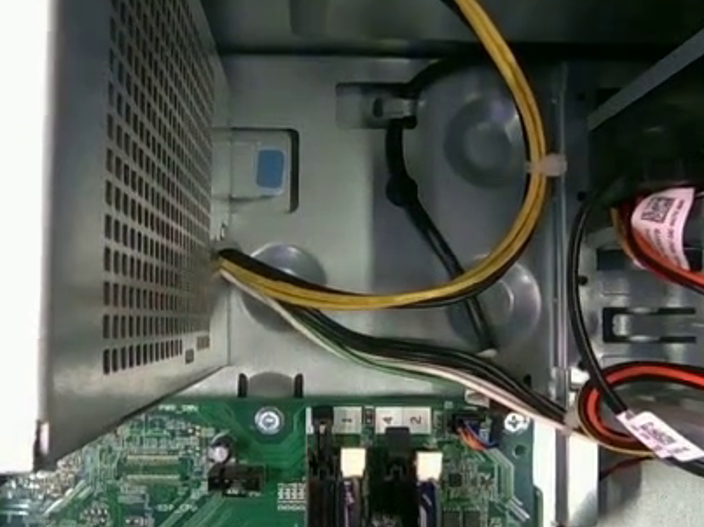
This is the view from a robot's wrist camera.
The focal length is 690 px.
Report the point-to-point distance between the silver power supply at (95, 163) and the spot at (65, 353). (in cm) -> 2.4
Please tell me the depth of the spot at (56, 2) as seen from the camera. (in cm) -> 6.8
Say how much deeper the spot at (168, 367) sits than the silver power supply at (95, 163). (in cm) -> 4.3
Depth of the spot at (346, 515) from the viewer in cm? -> 19.3
